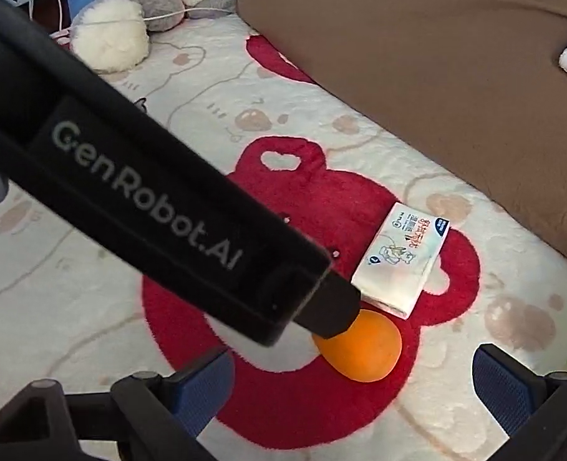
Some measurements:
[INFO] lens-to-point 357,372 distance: 0.237 meters
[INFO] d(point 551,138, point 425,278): 0.142 meters
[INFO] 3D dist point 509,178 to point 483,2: 0.156 meters
